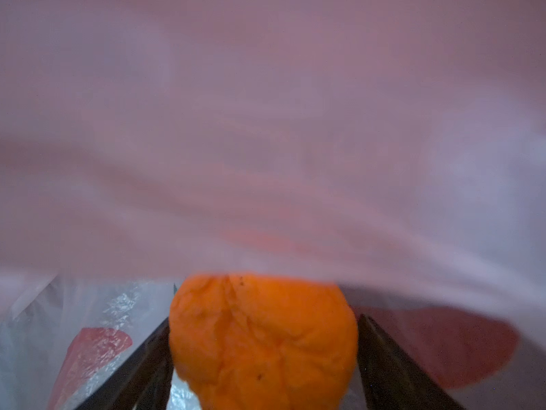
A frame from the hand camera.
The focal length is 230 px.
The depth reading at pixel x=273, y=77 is 135mm.
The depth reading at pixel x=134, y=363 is 69mm.
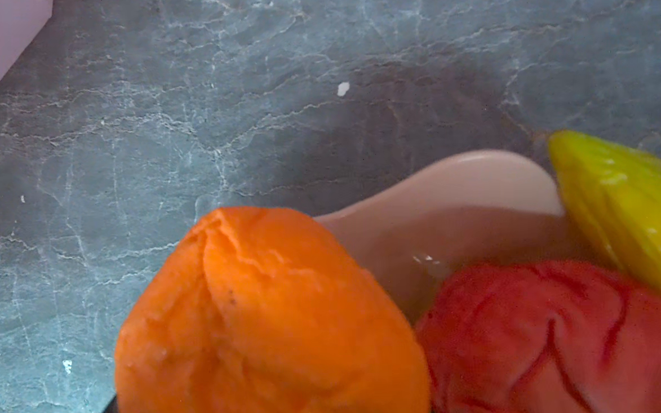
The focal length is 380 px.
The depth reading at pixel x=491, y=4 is 201mm.
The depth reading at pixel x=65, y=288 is 167mm.
